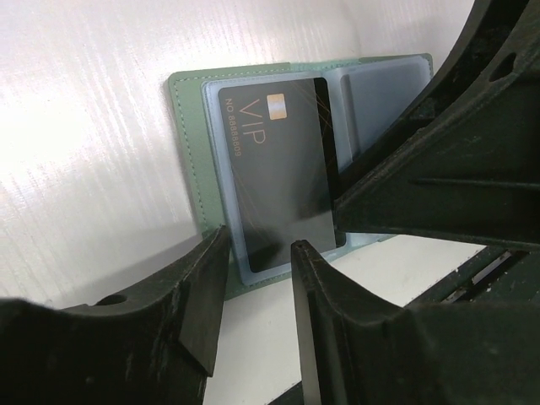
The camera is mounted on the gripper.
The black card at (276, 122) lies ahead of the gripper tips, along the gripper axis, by 0.048 m.
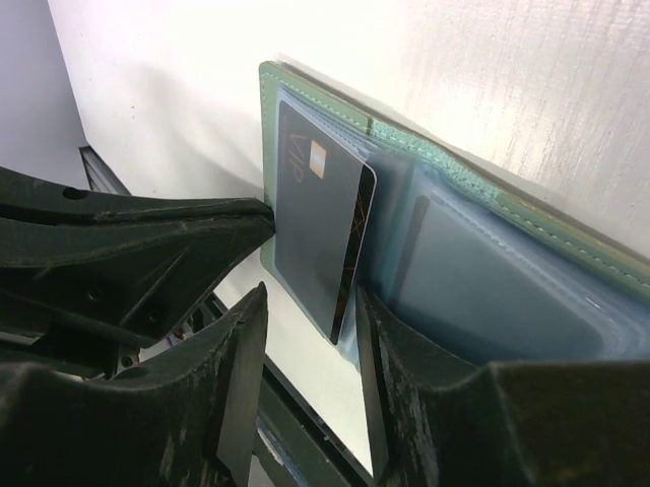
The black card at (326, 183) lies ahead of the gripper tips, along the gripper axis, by 0.026 m.
